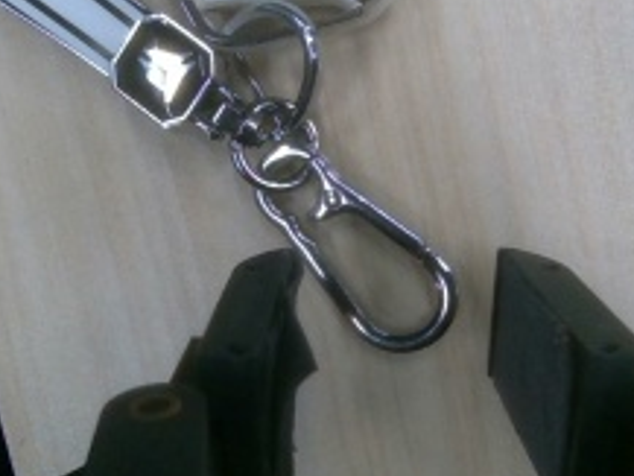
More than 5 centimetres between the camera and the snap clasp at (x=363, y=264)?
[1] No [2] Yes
2

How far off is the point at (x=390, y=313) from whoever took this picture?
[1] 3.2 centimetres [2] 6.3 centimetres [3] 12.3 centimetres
3

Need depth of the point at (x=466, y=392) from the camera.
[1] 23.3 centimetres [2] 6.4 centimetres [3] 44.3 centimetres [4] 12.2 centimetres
4

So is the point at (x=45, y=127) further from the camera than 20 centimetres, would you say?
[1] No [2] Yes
1

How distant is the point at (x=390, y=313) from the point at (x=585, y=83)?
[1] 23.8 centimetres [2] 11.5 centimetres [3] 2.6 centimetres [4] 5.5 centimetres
4

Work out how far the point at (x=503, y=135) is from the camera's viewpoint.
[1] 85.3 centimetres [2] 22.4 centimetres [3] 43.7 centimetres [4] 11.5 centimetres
4

